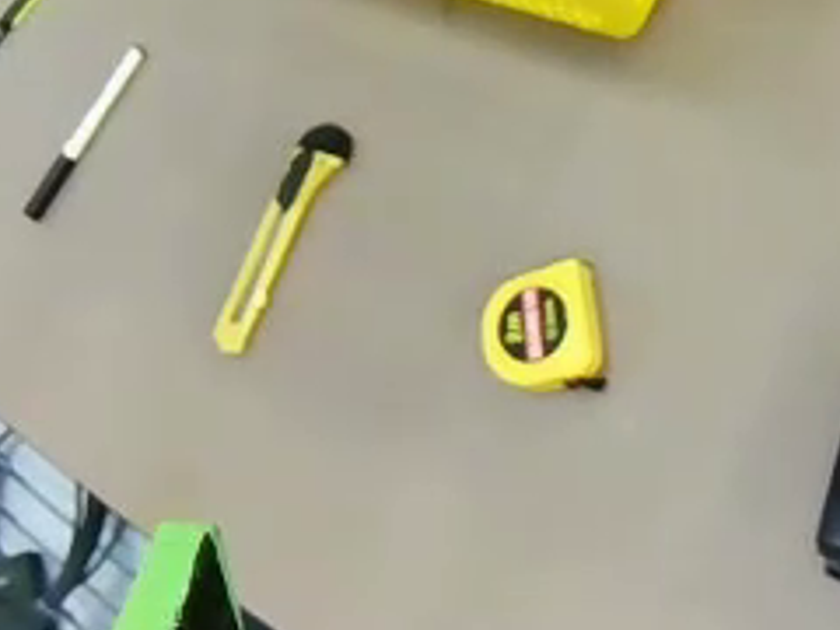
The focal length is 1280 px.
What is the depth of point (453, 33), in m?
0.74
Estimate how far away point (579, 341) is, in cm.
61.1
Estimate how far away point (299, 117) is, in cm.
75.8
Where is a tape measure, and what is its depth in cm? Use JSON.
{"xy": [544, 320], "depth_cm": 62.4}
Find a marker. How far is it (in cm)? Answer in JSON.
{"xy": [131, 61], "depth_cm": 82.3}
